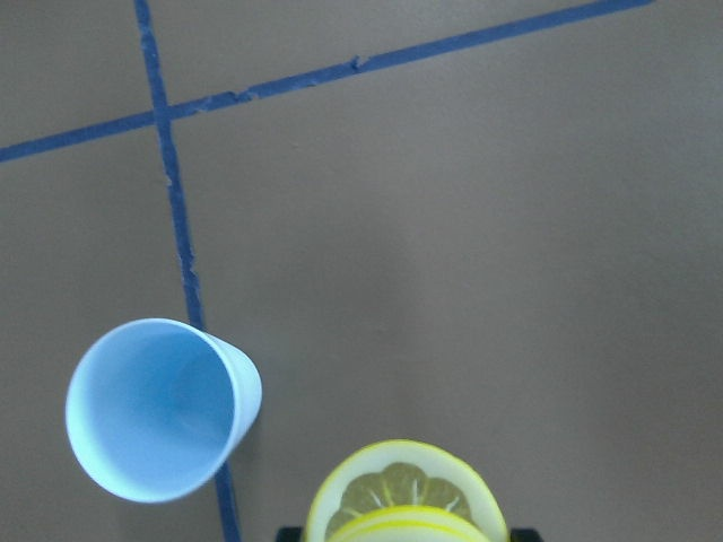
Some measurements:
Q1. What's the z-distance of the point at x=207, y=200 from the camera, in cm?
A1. 32.6 cm or so.

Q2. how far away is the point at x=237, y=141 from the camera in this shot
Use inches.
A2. Its depth is about 13.0 in.

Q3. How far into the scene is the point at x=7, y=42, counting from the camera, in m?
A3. I'd say 0.351 m.

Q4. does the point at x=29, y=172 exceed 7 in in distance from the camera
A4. yes

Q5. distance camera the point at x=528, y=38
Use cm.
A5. I'd estimate 32.7 cm.

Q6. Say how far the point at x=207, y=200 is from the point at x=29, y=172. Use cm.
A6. About 12.0 cm.

